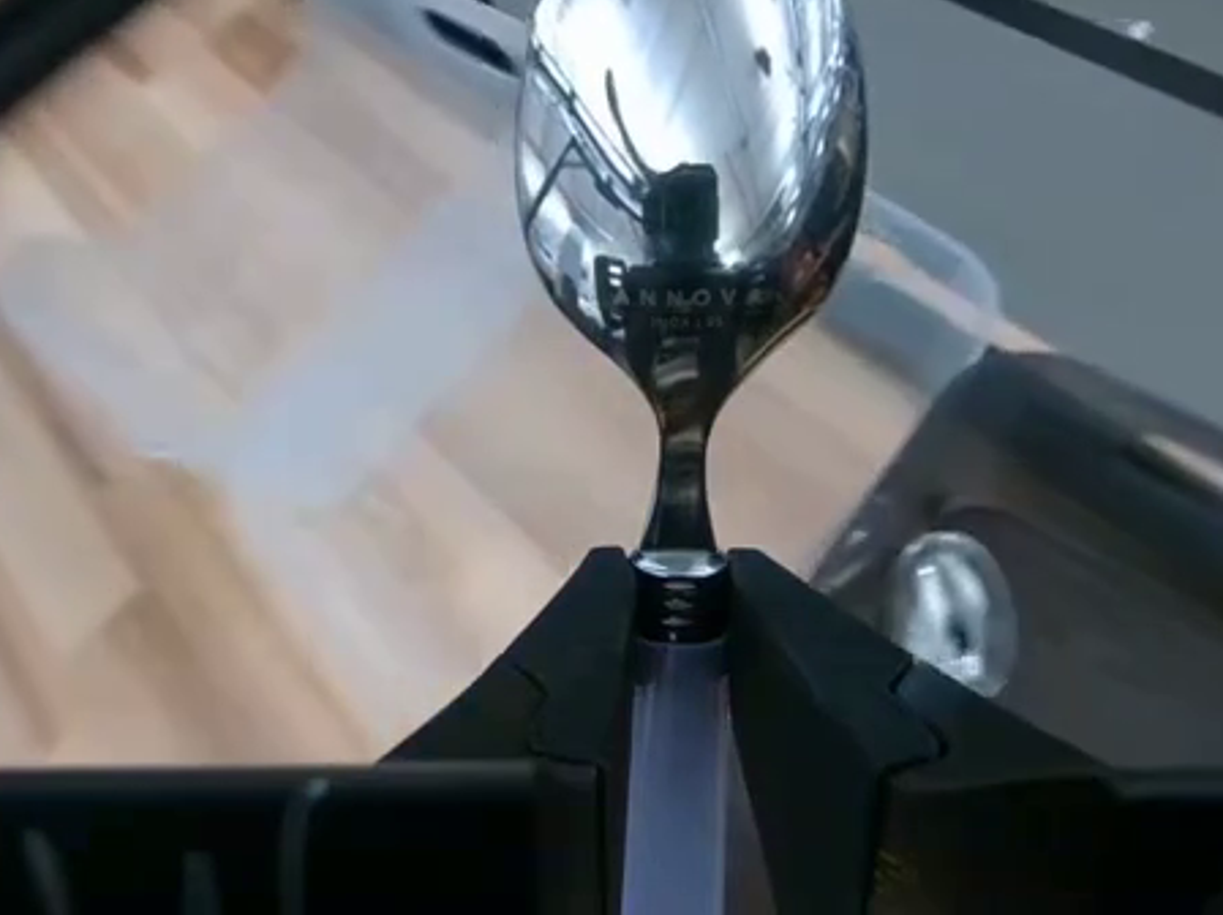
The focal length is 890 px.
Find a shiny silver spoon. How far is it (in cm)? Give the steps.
Pixel: (695, 107)
Endpoints: (548, 288), (829, 288)
Size in pixels = 829 − 548 = 281 px
True size ≈ 3.2 cm
Depth = focal length × true size ÷ size in pixels = 890 × 3.2 ÷ 281 = 10.1 cm
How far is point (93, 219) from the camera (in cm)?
43.9
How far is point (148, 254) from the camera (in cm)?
42.1
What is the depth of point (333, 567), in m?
0.33
